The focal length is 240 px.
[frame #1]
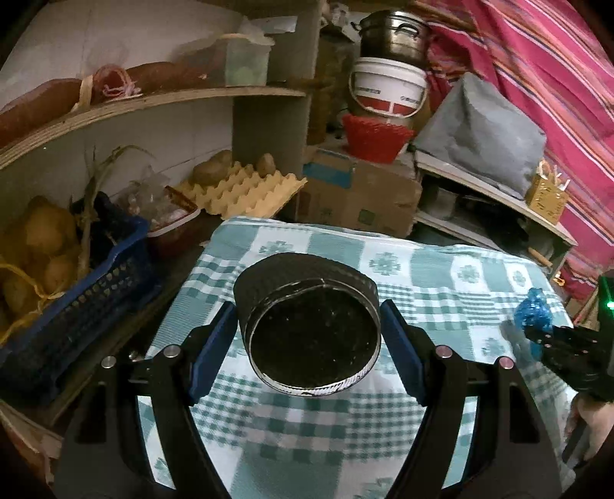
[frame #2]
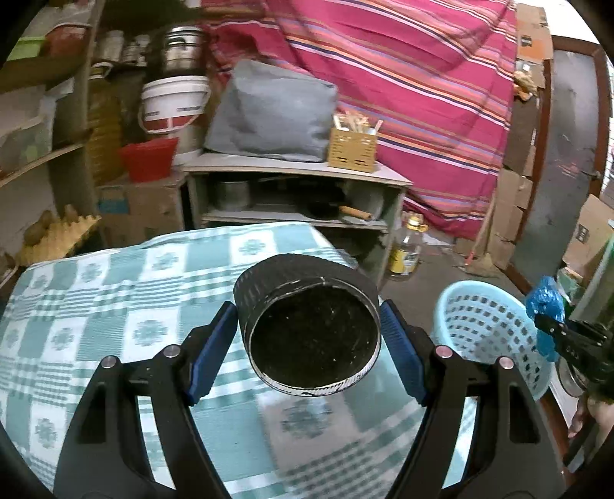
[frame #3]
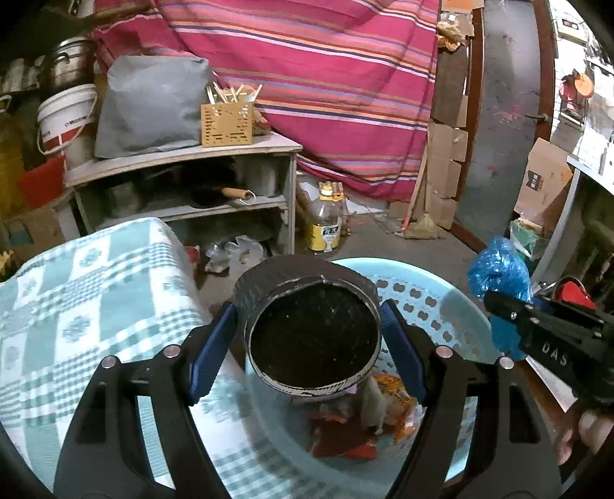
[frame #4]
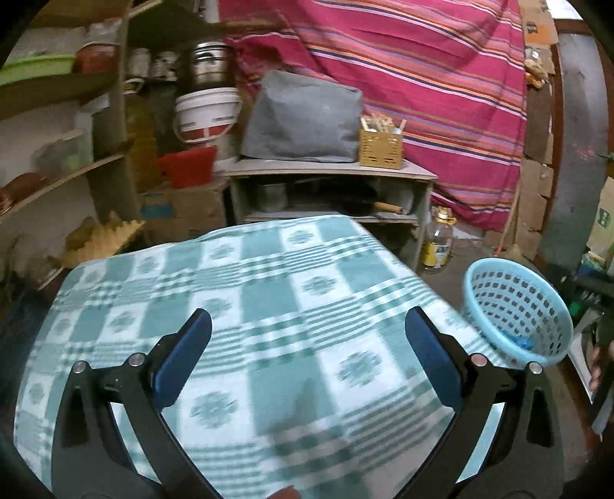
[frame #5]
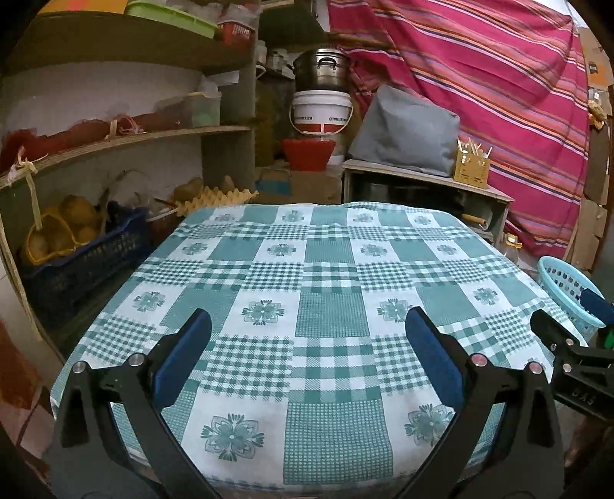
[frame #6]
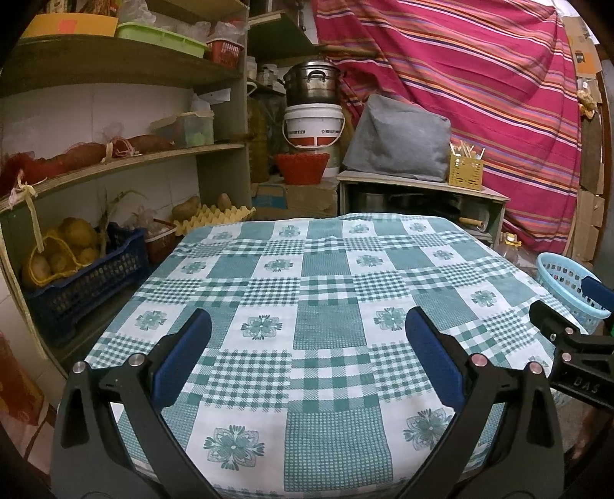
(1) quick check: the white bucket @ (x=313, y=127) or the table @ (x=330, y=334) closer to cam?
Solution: The table.
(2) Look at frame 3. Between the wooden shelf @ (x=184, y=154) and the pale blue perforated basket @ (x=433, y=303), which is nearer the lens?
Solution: The pale blue perforated basket.
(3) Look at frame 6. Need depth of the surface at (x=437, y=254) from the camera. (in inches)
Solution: Around 17 in.
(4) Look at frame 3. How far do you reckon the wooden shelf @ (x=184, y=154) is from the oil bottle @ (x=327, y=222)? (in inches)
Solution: Around 26 in.
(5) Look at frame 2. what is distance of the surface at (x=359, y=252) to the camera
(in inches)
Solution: Around 43 in.
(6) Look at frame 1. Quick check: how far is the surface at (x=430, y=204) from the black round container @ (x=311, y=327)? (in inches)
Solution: Around 33 in.
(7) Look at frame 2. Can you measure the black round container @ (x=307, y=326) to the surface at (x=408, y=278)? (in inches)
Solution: Around 48 in.
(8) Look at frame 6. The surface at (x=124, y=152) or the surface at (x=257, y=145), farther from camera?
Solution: The surface at (x=257, y=145).
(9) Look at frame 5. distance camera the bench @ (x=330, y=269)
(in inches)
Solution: Around 14 in.
